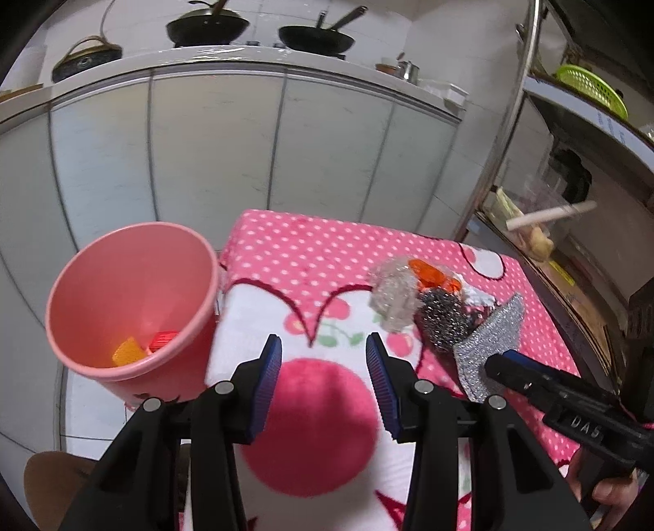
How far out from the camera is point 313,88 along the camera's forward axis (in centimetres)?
60.3

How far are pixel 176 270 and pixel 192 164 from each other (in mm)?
502

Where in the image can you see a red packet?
(163, 339)

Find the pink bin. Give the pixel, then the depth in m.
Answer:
(122,249), 0.265 m

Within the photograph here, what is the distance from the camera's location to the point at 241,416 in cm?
6.8

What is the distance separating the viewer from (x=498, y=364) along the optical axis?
138 millimetres

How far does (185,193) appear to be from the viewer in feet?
2.249

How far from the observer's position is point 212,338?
223mm

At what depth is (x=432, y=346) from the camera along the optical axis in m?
0.237

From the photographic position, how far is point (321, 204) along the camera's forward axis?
924mm

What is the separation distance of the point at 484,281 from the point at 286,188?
691mm

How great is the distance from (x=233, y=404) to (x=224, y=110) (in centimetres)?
75.6

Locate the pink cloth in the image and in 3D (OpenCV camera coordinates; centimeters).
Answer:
(310,261), at (-1.7, -1.8, 29.2)

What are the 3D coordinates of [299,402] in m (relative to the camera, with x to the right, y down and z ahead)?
(-0.020, 0.093, 0.171)

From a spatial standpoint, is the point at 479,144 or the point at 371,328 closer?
the point at 371,328

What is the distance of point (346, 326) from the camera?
9.28 inches

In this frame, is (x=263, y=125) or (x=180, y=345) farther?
(x=263, y=125)

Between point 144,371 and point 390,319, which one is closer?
point 144,371

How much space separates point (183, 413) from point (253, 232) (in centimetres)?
25.4

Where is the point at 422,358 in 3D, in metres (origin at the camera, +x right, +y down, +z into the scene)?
(0.095, 0.079, 0.224)
